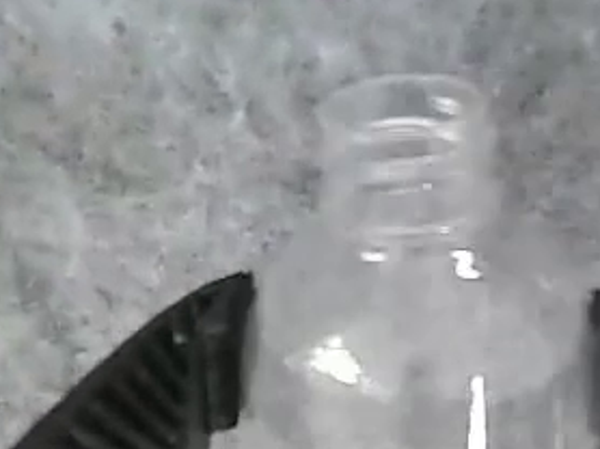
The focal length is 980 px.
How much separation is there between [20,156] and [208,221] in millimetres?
26

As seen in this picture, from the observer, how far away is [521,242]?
0.128 metres

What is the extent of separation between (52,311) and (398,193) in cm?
5.6

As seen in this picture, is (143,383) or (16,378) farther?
(16,378)

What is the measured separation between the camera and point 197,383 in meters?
0.114

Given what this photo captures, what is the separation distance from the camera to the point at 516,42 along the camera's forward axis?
122mm

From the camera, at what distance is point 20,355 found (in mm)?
151

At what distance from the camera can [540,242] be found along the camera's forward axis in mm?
130

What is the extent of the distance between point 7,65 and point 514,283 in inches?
2.83

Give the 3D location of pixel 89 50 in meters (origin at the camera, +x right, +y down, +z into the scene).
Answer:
(-0.027, -0.022, 0.127)

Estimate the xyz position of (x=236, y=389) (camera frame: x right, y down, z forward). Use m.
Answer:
(-0.008, 0.020, 0.121)

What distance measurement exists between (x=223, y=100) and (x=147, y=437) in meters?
0.046

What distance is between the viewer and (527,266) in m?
0.128

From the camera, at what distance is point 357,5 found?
4.77 inches

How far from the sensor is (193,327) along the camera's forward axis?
4.72 inches

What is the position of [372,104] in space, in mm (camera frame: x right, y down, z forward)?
(9, -15, 125)

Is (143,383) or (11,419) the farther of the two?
(11,419)

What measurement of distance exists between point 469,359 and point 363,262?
0.019m

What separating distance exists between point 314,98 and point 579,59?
35 mm

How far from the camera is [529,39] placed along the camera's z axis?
0.398ft
